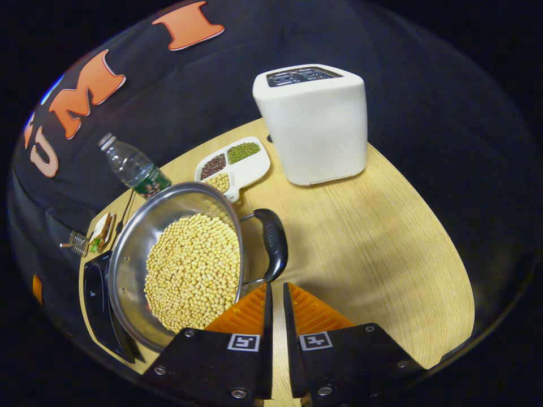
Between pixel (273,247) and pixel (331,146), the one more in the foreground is pixel (273,247).
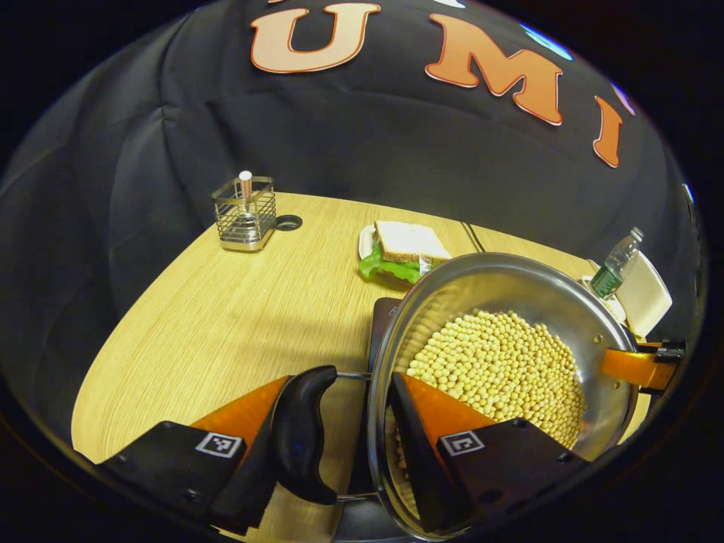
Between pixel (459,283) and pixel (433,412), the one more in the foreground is pixel (433,412).
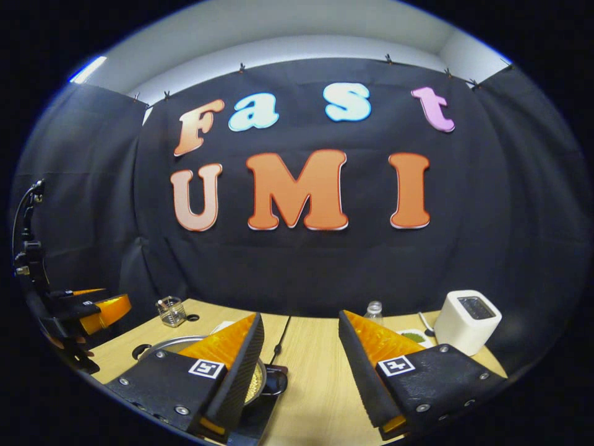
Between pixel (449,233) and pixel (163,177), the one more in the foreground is pixel (449,233).
